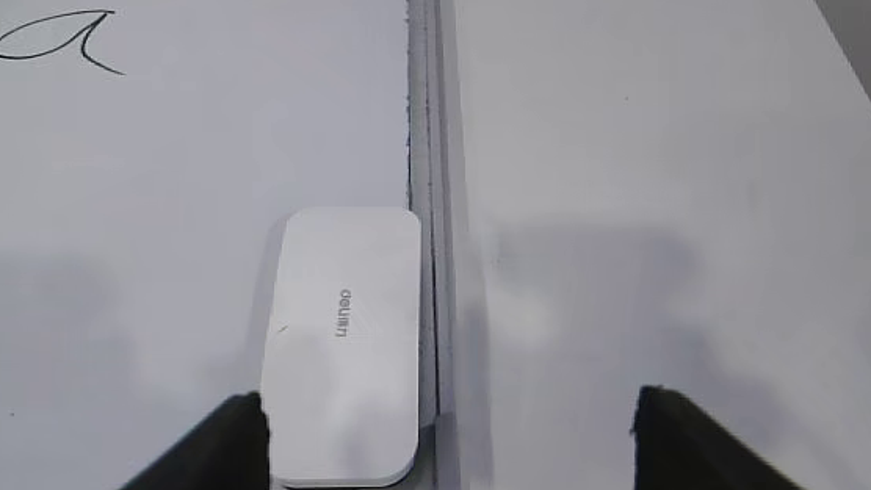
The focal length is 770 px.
> tcp to the white eraser at (346,345) along the approach axis, how far
A: 9 cm
B: 16 cm
C: 31 cm
D: 5 cm
B
> Where does the white eraser at (346,345) sit laterally compared with the fingertips?
A: left by 4 cm
B: right by 4 cm
A
